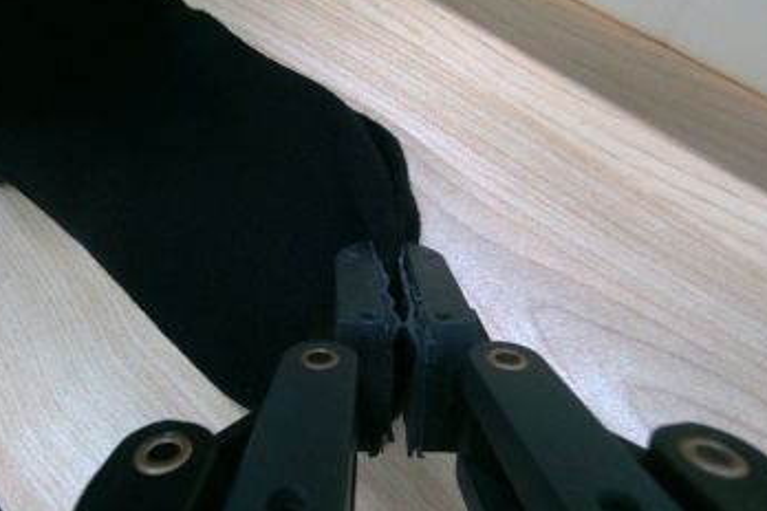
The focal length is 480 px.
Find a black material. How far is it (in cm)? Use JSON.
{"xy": [93, 98], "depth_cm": 15.1}
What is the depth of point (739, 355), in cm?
11.0
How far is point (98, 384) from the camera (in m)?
0.132
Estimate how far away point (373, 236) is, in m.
0.104
